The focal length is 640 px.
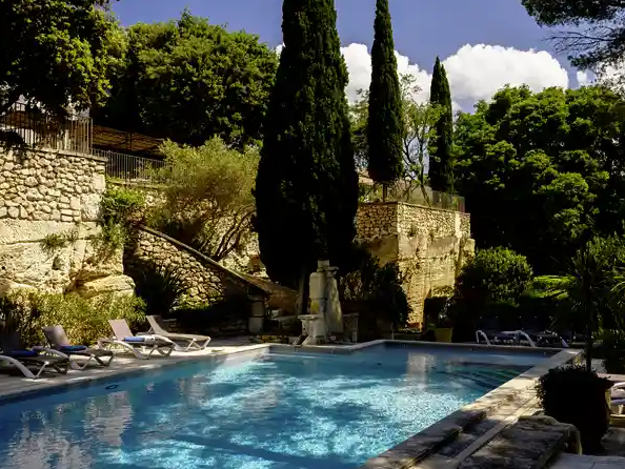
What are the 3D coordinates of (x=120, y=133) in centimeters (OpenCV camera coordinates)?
(-761, -404, 2582)

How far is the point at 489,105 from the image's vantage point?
3384 centimetres

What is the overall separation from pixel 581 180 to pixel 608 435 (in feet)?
81.1

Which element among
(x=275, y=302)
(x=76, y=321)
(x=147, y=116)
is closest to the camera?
(x=76, y=321)

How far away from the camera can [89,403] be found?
923 centimetres

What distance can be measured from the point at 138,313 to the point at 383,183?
31.7 feet

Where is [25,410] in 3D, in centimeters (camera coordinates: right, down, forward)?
(-376, 231, 863)

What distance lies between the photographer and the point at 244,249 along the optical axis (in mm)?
21149

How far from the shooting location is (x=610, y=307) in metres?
8.18

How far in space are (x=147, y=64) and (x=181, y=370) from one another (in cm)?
2117

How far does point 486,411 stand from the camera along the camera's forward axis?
7428 mm

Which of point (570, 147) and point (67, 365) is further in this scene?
point (570, 147)

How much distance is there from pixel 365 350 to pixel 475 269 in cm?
531

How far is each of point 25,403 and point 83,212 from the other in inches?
230

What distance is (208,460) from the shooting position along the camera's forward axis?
6636mm

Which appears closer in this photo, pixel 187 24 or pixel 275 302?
pixel 275 302

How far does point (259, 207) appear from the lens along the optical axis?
52.7 ft

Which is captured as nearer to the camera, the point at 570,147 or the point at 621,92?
the point at 621,92

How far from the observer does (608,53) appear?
11.8 metres

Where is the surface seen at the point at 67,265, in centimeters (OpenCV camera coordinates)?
(-503, 64, 1346)

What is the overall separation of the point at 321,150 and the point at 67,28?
248 inches

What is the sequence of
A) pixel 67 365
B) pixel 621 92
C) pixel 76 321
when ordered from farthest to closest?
pixel 621 92
pixel 76 321
pixel 67 365

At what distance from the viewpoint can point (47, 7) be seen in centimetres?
1331
